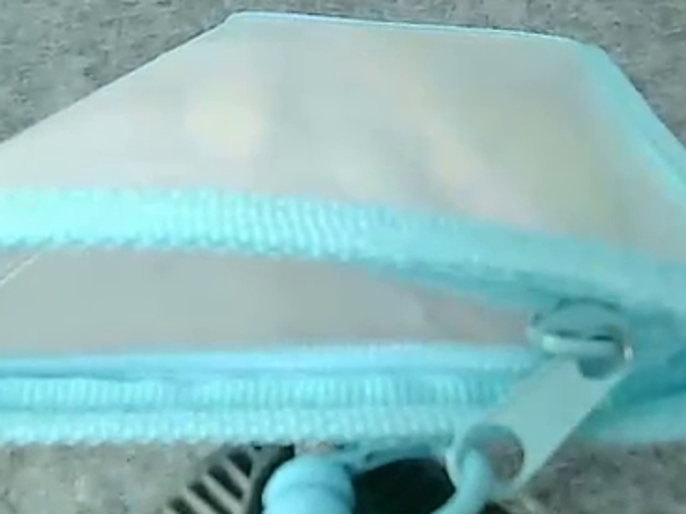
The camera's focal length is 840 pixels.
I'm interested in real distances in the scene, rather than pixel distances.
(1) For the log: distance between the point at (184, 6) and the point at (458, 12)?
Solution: Approximately 99 millimeters.
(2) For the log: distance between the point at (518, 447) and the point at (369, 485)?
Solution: Approximately 24 millimeters.
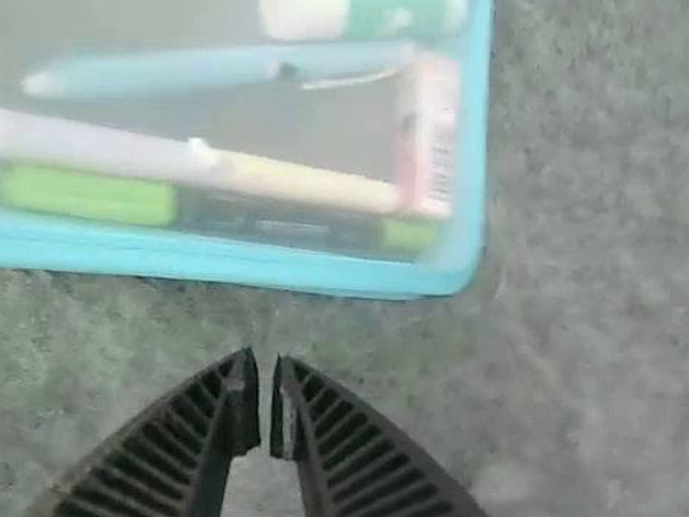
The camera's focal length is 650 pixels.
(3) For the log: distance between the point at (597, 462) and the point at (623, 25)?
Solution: Approximately 189 millimeters.
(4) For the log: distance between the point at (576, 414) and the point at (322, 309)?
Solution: Approximately 103 millimeters.
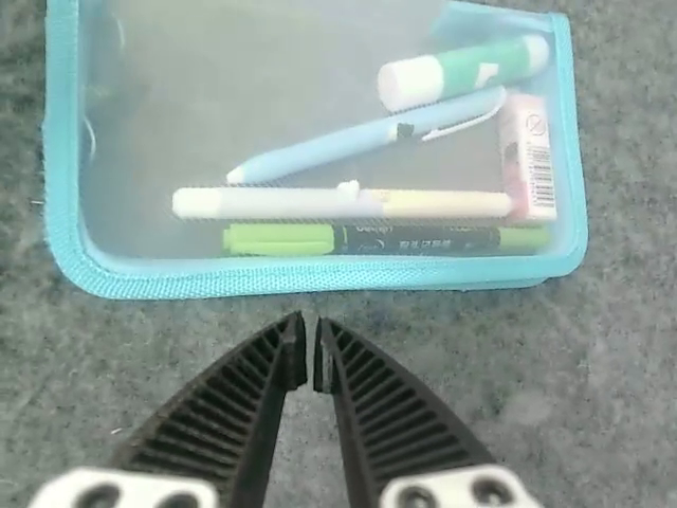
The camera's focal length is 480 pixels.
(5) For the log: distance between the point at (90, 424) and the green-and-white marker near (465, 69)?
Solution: Approximately 211 millimeters.
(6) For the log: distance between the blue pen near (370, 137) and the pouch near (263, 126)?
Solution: Approximately 46 millimeters.
